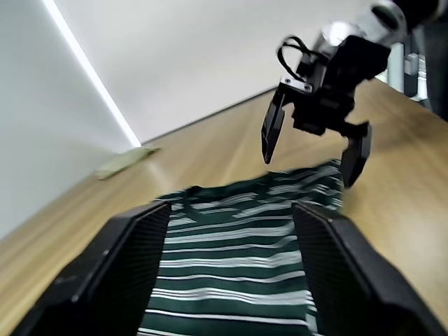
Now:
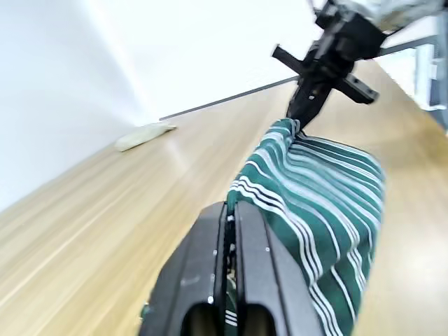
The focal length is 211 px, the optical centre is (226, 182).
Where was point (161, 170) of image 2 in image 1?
[145, 193]
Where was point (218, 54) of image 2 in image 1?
[193, 73]
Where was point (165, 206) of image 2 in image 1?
hidden
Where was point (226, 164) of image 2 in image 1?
[213, 177]
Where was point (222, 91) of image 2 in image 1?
[202, 108]
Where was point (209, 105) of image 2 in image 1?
[190, 123]
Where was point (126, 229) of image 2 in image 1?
hidden
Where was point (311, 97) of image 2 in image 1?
moved
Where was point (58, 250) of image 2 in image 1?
hidden
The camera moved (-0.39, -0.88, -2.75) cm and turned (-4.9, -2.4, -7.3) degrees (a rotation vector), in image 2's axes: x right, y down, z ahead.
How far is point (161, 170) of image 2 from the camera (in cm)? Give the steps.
Same point in image 1: (145, 193)
Lens distortion: small
With the camera's turn undone = (145, 193) rotated by (4.9, 2.4, 7.3) degrees = (155, 165)
Parallax in x = 155 − 161 = -6 px, too small to triangulate
Estimated depth ≈ 48.2 cm
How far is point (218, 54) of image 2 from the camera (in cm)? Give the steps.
Same point in image 1: (193, 73)
Lens distortion: small
With the camera's turn undone = (193, 73) rotated by (4.9, 2.4, 7.3) degrees = (216, 47)
Parallax in y = 47 − 54 = -7 px, too small to triangulate
Estimated depth ≈ 80.4 cm
